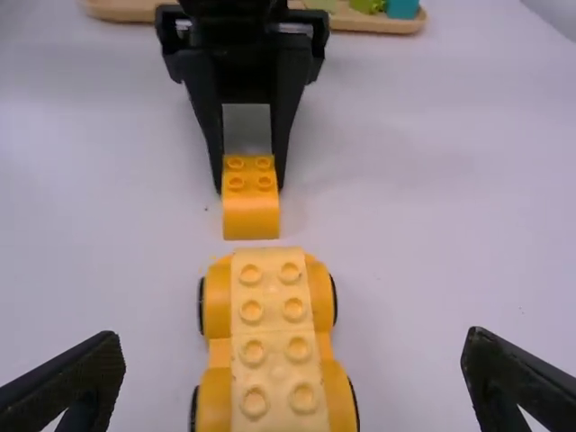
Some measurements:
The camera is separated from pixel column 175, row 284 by 18.2 centimeters.
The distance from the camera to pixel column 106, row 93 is 28.1 centimeters.
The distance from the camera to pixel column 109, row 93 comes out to 28.2 centimeters.
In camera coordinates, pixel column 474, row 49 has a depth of 39.4 centimeters.
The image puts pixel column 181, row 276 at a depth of 18.5 centimeters.
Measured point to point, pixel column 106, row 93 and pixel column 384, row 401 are 29.2 centimeters apart.
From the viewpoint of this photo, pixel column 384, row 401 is 15.5 centimeters away.
